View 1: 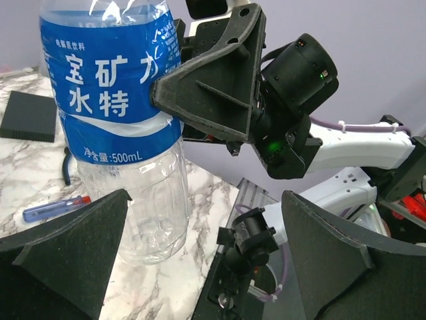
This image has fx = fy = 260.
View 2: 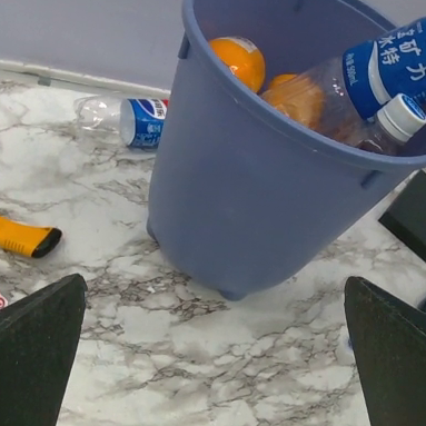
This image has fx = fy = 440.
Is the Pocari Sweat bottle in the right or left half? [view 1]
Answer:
left
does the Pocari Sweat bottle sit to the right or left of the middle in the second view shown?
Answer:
right
